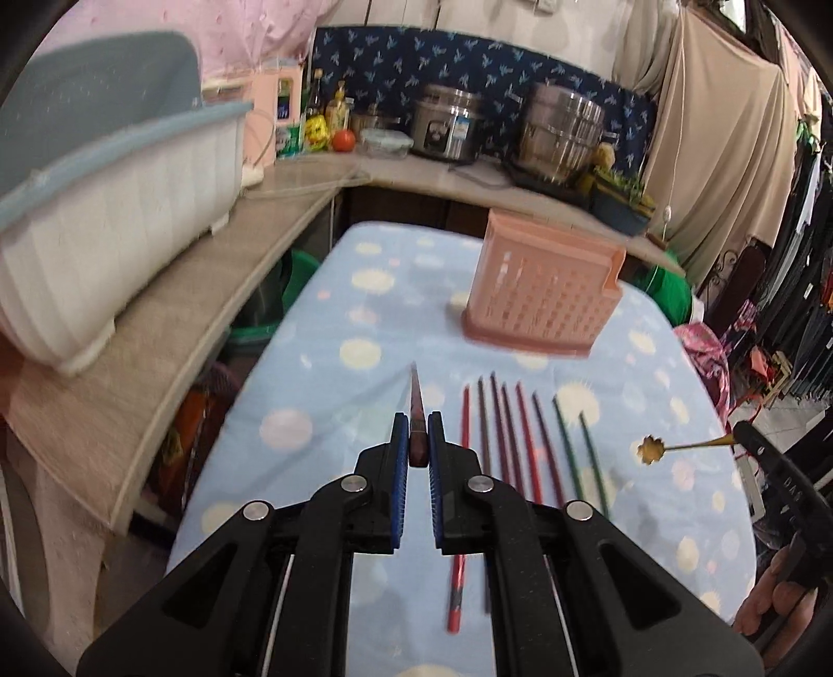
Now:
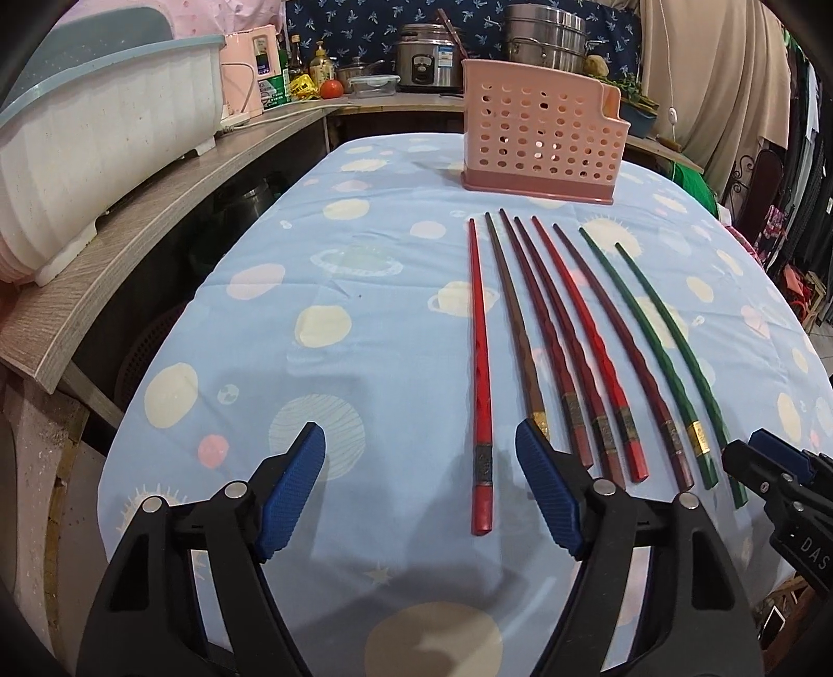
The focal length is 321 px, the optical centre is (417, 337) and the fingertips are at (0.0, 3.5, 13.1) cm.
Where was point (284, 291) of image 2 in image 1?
[314, 451]
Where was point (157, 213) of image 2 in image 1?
[188, 350]
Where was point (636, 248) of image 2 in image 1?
[596, 413]
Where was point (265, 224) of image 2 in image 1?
[286, 352]
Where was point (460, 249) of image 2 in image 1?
[455, 422]
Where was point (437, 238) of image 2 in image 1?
[437, 407]
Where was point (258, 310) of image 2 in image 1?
[292, 467]
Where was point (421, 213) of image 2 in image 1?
[426, 372]
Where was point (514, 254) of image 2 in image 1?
[496, 430]
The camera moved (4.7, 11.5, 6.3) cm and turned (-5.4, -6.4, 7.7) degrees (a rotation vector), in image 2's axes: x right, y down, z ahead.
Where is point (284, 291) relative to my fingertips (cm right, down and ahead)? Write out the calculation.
In image 1: (314, 451)
Lens distortion: too large to triangulate
Depth ≈ 21.1 cm
Right of the camera ≈ -9.4 cm
Down from the camera ≈ -3.3 cm
Offset = (right, down, depth) − fingertips = (-9.4, -3.3, 21.1) − (0.0, 3.5, 13.1) = (-9.4, -6.8, 8.0) cm
If I closed now, would that point be between the fingertips? no
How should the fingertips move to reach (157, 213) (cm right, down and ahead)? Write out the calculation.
In image 1: (188, 350)
Lens distortion: too large to triangulate
Depth ≈ 18.4 cm
Right of the camera ≈ -21.4 cm
Down from the camera ≈ -10.2 cm
Offset = (right, down, depth) − fingertips = (-21.4, -10.2, 18.4) − (0.0, 3.5, 13.1) = (-21.4, -13.7, 5.3) cm
If I closed now, would that point be between the fingertips? no
